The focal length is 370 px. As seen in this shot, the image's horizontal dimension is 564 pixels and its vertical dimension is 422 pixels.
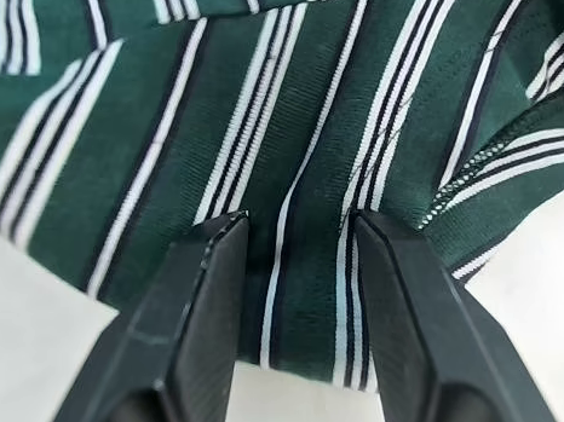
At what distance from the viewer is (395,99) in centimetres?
10.2

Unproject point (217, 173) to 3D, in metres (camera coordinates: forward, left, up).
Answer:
(0.101, 0.018, 0.010)

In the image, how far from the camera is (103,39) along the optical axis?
0.351 ft

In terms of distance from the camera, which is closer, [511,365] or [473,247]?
[511,365]

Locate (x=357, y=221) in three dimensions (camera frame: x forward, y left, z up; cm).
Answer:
(8.7, -1.8, -0.3)

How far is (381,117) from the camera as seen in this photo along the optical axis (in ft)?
0.33

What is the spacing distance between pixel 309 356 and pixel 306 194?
4.2 cm

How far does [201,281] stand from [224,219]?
0.02 m

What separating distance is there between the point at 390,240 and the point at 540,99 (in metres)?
0.07

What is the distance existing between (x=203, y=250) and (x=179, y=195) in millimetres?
32

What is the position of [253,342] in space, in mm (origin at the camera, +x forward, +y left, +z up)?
(94, 7, -34)

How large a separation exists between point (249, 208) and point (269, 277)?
19 mm

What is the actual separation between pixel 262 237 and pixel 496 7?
93 mm

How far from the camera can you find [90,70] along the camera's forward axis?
0.10 m

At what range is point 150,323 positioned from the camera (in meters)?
0.06

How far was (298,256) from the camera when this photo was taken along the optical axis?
0.10 metres

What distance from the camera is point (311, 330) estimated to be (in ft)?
0.30

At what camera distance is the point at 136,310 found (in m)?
0.06

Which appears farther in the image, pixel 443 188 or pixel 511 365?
pixel 443 188

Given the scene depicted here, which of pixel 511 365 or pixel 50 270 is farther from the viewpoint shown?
pixel 50 270

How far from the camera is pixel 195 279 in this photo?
6.5cm
